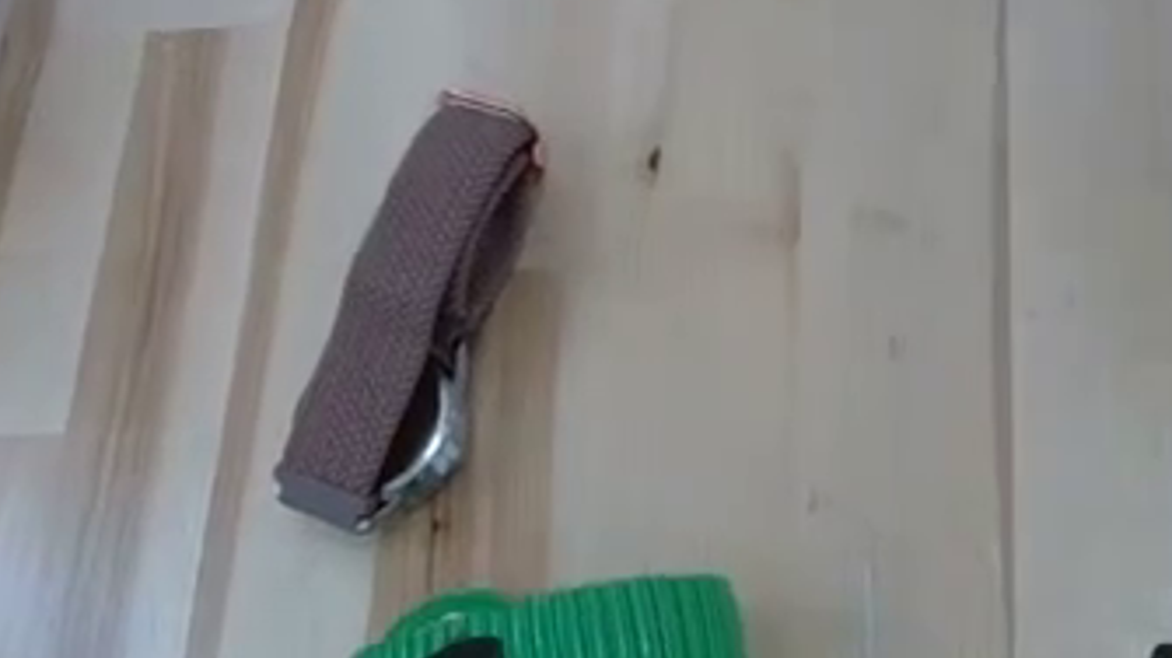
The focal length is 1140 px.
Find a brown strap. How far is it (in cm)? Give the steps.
Pixel: (428, 274)
Edges: (315, 512), (505, 111)
Size in the image = √((505 − 315)² + (512 − 111)²) = 444 px
True size ≈ 9.3 cm
Distance from the camera = focal length × true size / size in the image = 1140 × 9.3 / 444 = 23.9 cm
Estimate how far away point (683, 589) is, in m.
0.20
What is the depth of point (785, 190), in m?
0.25
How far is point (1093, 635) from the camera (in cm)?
20.9
